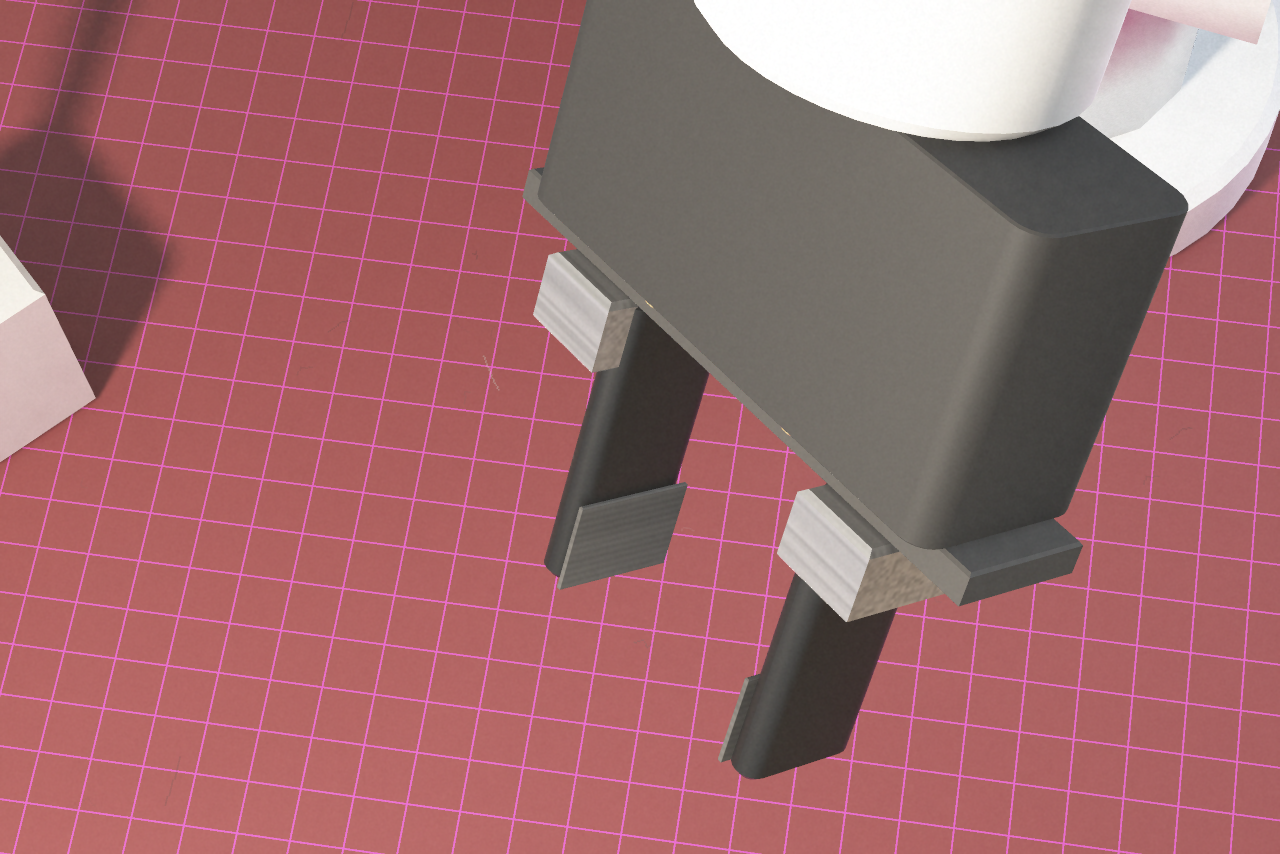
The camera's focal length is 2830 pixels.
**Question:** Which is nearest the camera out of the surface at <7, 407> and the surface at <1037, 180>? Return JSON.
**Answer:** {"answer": "surface at <1037, 180>"}

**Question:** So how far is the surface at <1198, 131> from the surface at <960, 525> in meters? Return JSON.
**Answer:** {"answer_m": 0.469}

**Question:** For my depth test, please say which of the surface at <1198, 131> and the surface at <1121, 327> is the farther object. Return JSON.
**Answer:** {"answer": "surface at <1198, 131>"}

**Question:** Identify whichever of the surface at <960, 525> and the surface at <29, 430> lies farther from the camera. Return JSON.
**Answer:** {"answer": "surface at <29, 430>"}

